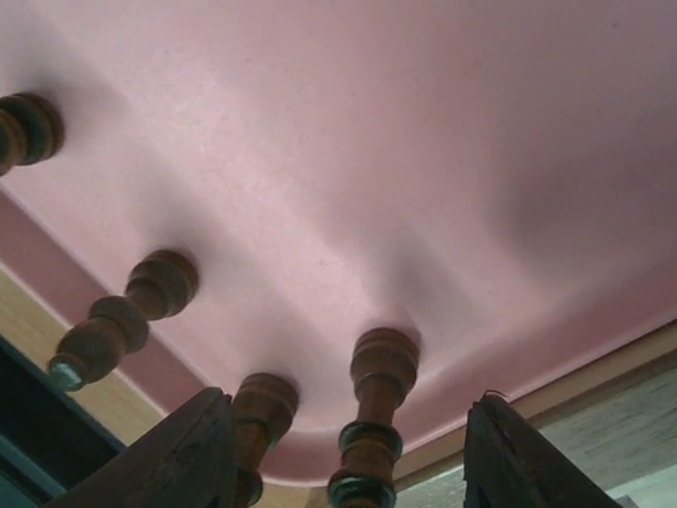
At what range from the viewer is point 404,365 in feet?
0.418

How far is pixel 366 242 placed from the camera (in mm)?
125

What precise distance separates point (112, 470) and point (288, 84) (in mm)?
80

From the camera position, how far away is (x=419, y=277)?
0.126 meters

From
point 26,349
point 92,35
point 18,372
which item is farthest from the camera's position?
point 18,372

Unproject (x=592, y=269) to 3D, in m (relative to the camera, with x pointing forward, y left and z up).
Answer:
(0.116, -0.056, -0.003)

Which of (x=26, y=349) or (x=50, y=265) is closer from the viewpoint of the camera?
(x=50, y=265)

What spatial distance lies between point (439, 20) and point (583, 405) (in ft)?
0.273

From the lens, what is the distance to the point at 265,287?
0.137m

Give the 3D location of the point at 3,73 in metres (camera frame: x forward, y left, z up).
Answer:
(0.125, 0.080, 0.043)

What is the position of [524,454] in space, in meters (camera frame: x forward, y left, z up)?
(0.069, -0.024, -0.026)

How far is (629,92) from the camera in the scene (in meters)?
0.099

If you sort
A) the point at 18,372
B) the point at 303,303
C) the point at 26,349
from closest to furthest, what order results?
the point at 303,303 < the point at 26,349 < the point at 18,372

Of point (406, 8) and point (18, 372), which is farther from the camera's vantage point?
point (18, 372)

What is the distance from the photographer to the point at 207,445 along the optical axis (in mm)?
79

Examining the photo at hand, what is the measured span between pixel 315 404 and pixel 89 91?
100 mm

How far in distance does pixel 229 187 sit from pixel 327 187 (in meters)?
0.024

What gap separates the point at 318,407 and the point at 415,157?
0.077m

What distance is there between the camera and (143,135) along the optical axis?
0.409 ft

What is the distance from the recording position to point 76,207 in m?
0.137

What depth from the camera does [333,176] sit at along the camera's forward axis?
0.120 m

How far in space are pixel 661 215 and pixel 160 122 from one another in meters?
0.112

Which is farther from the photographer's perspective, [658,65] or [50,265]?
[50,265]
